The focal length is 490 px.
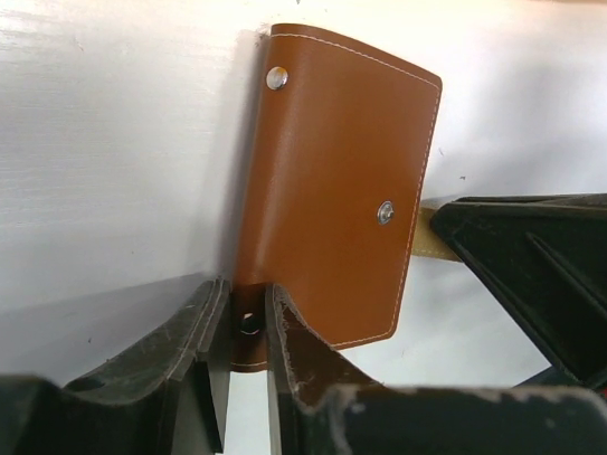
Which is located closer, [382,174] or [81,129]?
[81,129]

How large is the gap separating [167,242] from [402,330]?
13.3 centimetres

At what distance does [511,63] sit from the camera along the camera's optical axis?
23.2 cm

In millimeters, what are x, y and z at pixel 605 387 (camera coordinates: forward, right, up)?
(170, 101, -54)

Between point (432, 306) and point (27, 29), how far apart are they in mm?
203

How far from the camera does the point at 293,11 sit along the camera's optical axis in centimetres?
15.2

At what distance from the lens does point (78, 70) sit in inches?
4.57

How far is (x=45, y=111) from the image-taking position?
113 mm

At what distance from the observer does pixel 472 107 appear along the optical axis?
22.2 cm

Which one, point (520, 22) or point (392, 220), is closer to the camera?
point (392, 220)

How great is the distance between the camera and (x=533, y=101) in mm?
253

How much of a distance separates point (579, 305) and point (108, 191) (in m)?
0.162

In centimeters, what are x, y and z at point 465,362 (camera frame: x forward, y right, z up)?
(27.7, 9.0, -7.6)

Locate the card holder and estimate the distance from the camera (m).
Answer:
(335, 188), 0.159 m

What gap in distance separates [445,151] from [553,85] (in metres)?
0.089

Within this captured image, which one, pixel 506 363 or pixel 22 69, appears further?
pixel 506 363

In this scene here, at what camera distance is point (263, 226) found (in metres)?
0.145

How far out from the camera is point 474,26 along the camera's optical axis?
209 millimetres
